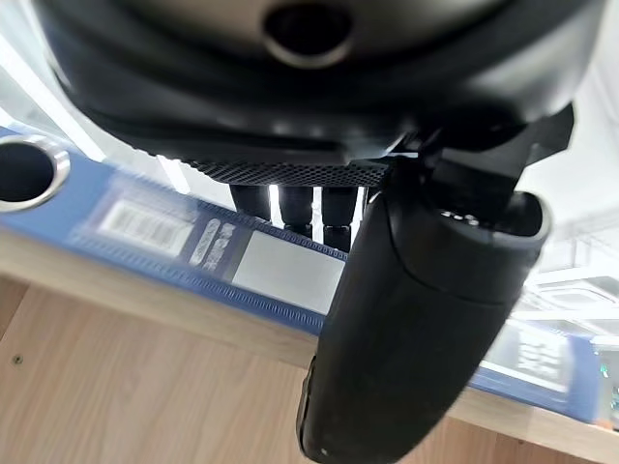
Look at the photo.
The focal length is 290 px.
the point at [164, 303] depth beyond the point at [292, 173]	1.4 inches.
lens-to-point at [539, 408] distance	5.5 inches.
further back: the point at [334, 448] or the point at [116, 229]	The point at [116, 229].
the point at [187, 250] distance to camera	4.7 inches.
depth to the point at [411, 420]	2.9 inches.
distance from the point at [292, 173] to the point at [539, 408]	6.2 inches.
